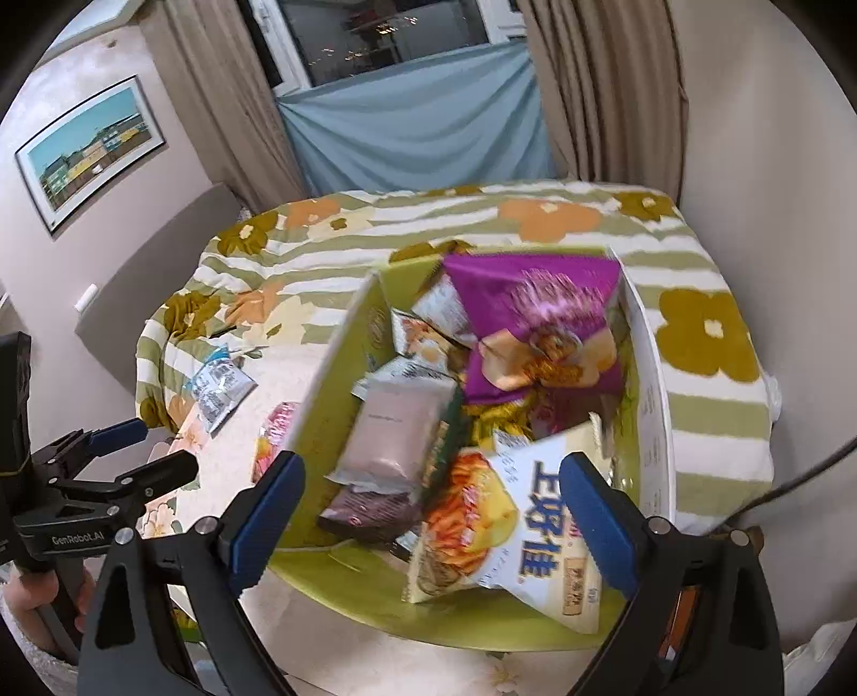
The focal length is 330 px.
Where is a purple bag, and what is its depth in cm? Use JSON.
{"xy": [536, 317], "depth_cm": 20.3}
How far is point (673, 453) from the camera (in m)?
0.139
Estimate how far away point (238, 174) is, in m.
1.254
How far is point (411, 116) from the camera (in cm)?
114.6
